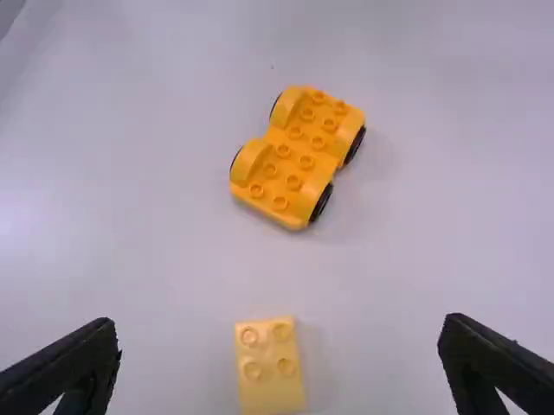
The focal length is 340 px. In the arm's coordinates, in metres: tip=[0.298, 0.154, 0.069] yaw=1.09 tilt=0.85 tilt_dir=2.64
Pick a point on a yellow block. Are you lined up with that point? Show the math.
Yellow block: pixel (270, 367)
Where the gripper would land, going straight down: (277, 343)
Error right in the image ~ -0.003 m
Error up in the image ~ -0.012 m
Image right, in the arm's axes = (cos(yaw), sin(yaw)) = (cos(1.09), sin(1.09)) = (0.462, 0.887)
Image up, in the arm's axes = (-sin(yaw), cos(yaw)) = (-0.887, 0.462)
Move = error right * image right + error up * image up = -0.003 * (0.462, 0.887) + (-0.012) * (-0.887, 0.462) = (0.009, -0.008) m
Goal = tip + move = (0.298, 0.154) + (0.009, -0.008) = (0.307, 0.146) m
Length of the move = sqrt(0.009**2 + (-0.008)**2) = 0.012 m
Lined up (within 0.02 m)? 0.012 < 0.02, so yes
